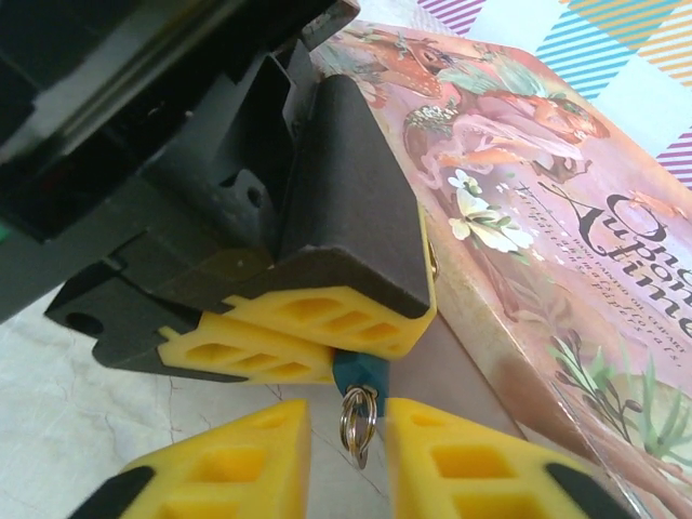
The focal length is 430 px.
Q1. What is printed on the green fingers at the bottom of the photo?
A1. The fingers are yellow, with no visible print.

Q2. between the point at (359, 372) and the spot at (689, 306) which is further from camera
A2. The spot at (689, 306) is more distant.

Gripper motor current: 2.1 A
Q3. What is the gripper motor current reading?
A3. 2.1 A

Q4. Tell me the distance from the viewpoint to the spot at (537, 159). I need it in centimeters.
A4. Roughly 17.5 centimetres.

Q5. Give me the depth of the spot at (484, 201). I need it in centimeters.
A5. Depth: 14.3 centimetres.

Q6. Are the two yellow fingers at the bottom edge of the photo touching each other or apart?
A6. Slightly apart

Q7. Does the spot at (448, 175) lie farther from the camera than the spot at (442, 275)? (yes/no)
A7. Yes

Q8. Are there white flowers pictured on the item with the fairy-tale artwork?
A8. Yes, white flowers are part of its artwork.

